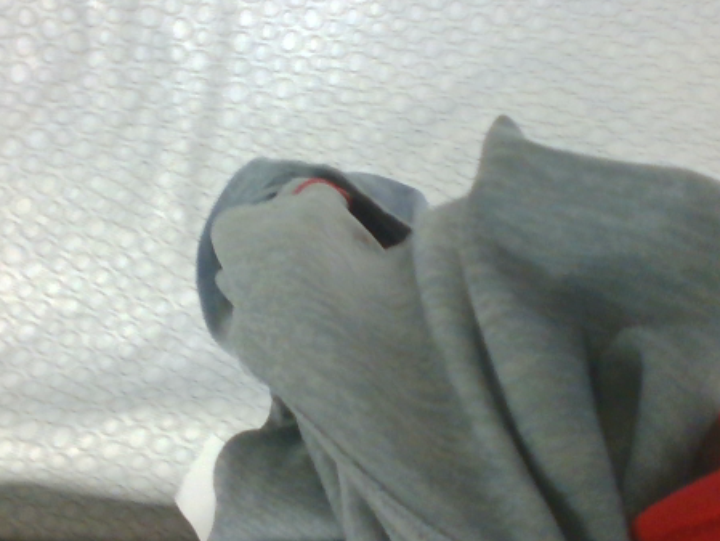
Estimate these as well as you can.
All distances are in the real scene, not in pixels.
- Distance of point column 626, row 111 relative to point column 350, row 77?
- approx 19.8 centimetres
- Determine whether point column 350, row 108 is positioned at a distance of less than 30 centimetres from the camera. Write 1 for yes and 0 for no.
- 0
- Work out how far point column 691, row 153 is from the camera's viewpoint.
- The depth is 70.3 centimetres.
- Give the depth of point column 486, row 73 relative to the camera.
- Its depth is about 67.8 centimetres.
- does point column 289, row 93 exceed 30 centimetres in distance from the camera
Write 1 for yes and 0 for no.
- 1
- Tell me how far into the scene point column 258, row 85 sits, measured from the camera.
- I'd say 66.0 centimetres.
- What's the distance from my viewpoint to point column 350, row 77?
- Its depth is about 66.8 centimetres.
